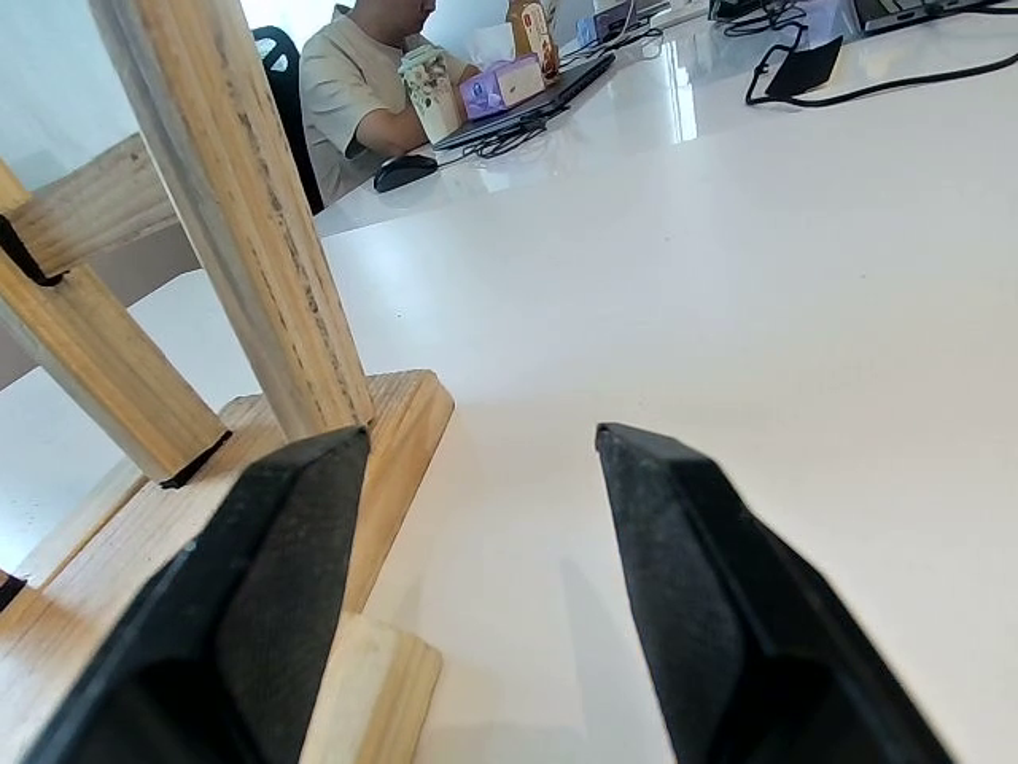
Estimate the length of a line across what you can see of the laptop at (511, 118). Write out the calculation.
Real size ~ 31.9 cm
Edge pixels: (452, 149), (609, 68)
Size in the image = sqrt((609 - 452)**2 + (149 - 68)**2) = 177 px
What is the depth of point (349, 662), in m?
0.13
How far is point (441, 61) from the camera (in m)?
0.88
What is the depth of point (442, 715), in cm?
12.8
